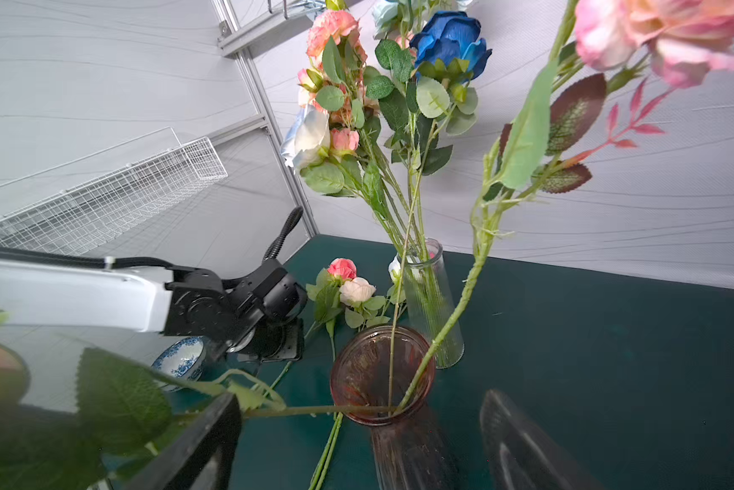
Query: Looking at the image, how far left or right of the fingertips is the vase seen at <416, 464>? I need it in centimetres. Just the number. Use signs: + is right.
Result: 6.1
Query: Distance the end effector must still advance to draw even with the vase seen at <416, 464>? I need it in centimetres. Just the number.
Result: 10.7
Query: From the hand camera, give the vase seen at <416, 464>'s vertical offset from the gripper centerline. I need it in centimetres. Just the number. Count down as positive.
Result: 22.7
